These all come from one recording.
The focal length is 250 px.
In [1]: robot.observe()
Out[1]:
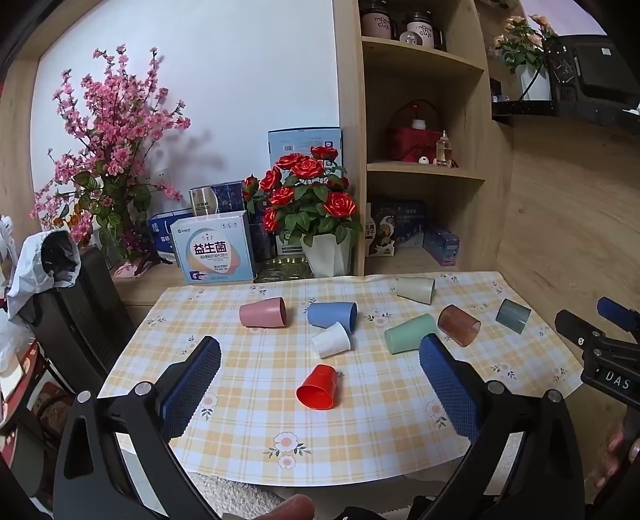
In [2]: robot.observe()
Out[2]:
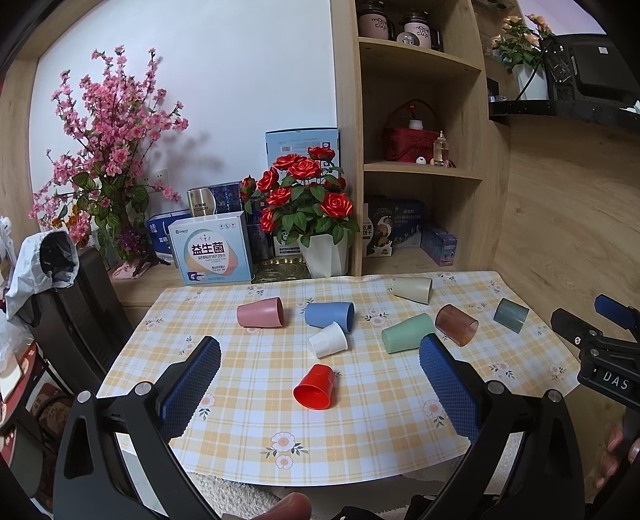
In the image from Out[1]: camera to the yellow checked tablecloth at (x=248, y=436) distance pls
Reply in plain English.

The yellow checked tablecloth at (x=248, y=436) appears at a camera distance of 32.7 centimeters.

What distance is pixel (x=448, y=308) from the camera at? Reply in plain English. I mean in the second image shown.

Pixel (x=448, y=308) appears at a camera distance of 51.7 centimeters.

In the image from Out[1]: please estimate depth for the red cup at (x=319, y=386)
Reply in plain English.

The distance from the camera to the red cup at (x=319, y=386) is 36.1 centimeters.

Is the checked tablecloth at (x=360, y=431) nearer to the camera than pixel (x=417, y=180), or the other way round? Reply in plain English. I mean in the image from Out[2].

For pixel (x=417, y=180) versus the checked tablecloth at (x=360, y=431), closer to the camera is the checked tablecloth at (x=360, y=431).

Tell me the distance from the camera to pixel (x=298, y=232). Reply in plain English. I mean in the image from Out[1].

As far as I can tell, pixel (x=298, y=232) is 68.5 centimeters from the camera.

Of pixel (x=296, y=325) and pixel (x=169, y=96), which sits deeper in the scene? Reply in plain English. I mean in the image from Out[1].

Looking at pixel (x=296, y=325) and pixel (x=169, y=96), the one further back is pixel (x=169, y=96).

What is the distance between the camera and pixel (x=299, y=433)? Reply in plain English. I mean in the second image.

Measured from the camera, pixel (x=299, y=433) is 33.6 centimeters away.

